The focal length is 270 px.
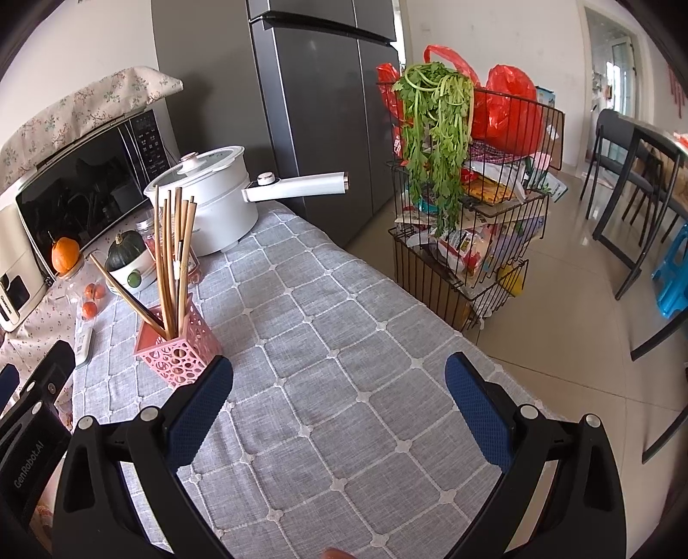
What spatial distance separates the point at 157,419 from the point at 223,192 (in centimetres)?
47.1

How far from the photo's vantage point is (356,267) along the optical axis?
16.87 inches

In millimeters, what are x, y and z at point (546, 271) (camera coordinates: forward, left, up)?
(795, -804, 49)

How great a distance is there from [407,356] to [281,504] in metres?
0.21

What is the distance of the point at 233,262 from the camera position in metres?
0.48

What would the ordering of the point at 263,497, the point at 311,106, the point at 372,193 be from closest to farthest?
the point at 263,497, the point at 311,106, the point at 372,193

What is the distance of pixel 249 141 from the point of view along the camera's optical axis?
628 millimetres

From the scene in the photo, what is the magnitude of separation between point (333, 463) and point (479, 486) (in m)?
0.14

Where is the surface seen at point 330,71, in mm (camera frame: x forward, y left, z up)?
(578, 24, 609)

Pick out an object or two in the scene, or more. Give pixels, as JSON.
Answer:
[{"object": "blue stool", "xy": [675, 280]}, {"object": "wire rack", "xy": [469, 241]}]

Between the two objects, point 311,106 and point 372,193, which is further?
point 372,193

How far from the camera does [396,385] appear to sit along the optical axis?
0.884ft

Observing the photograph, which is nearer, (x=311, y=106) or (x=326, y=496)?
(x=326, y=496)

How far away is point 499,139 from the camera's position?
0.969 feet

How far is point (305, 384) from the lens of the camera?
0.944 ft

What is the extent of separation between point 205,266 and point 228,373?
450 mm

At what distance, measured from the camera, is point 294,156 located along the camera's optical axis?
0.59 m

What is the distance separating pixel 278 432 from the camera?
0.807 feet
